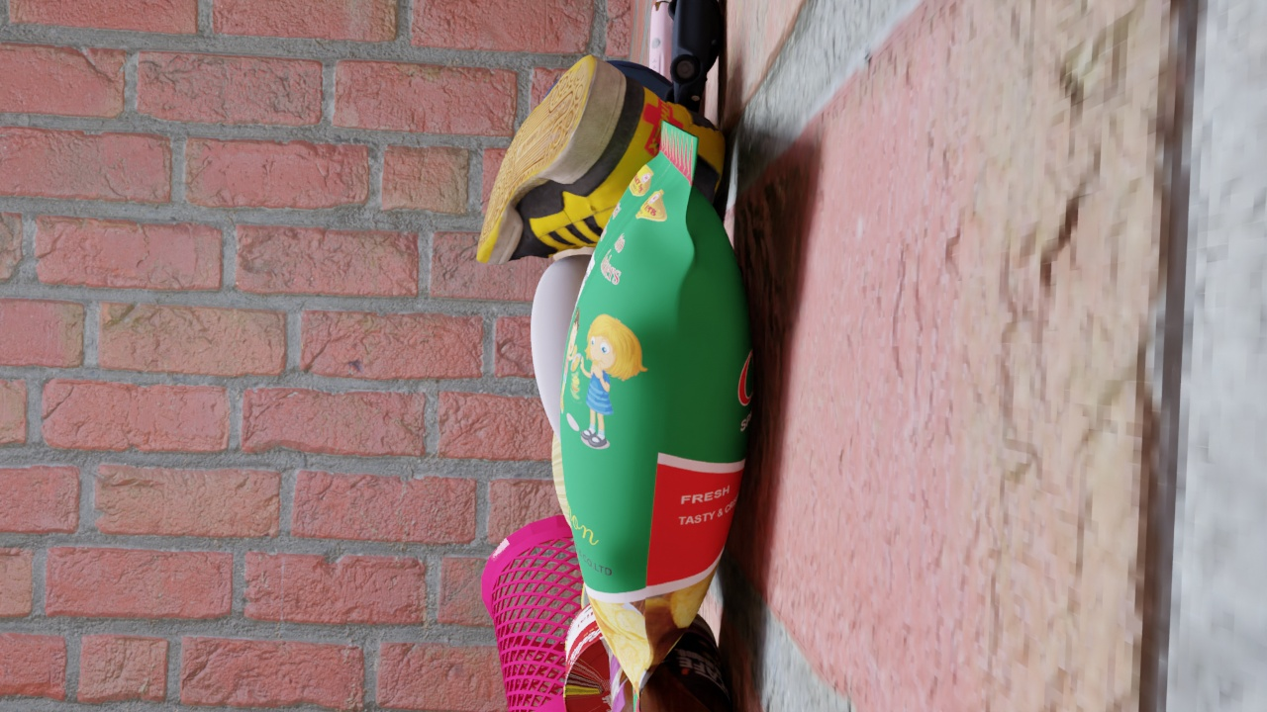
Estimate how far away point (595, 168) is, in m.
0.573
